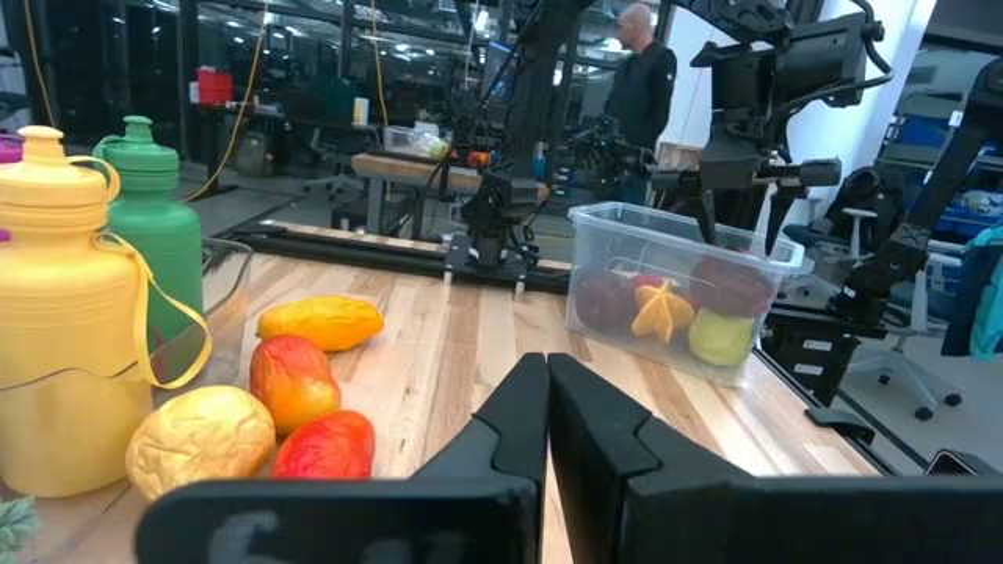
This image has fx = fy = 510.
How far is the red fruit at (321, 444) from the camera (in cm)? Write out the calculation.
Real span ≈ 5.2 cm
Edges: (282, 444), (373, 444)
Span in pixels = 373 - 282 = 91 px
Depth = focal length * real span / span in pixels = 510 * 5.2 / 91 = 29.1 cm
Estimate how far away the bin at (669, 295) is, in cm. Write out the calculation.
Real span ≈ 21.5 cm
Edges: (572, 270), (764, 313)
Span in pixels = sqrt((764 - 572)^2 + (313 - 270)^2) = 197 px
Depth = focal length * real span / span in pixels = 510 * 21.5 / 197 = 55.7 cm
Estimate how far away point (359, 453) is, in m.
0.30
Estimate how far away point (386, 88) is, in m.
4.27
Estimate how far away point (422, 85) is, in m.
4.26
